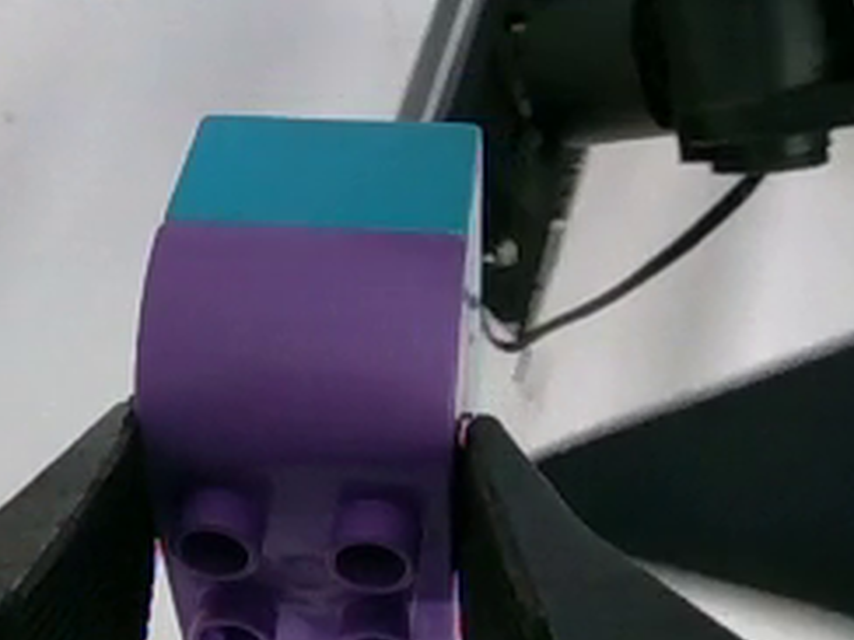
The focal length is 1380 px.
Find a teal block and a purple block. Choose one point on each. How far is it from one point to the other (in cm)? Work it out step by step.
Teal block: at (274, 173), depth ≈ 14.3 cm
Purple block: at (299, 347), depth ≈ 12.9 cm
Gap across the image ≈ 1.8 cm
Depth gap = 14.3 − 12.9 = 1.4 cm
Straight-line distance = √(gap across the image² + depth gap²) = √(1.8² + 1.4²) = 2.3 cm
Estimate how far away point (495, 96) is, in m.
0.53
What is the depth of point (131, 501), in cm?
12.6
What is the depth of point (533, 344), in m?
0.57
